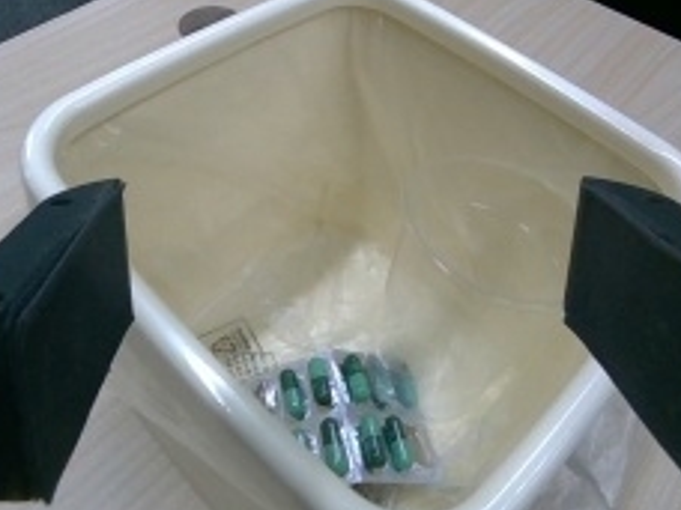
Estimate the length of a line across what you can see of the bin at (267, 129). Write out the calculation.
Physical size: about 15.9 cm
Edge pixels: (61, 100), (592, 422)
Apparent size = sqrt((592 - 61)^2 + (422 - 100)^2) = 621 px
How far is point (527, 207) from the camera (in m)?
0.249
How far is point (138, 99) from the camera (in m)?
0.205
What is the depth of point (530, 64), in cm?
22.2
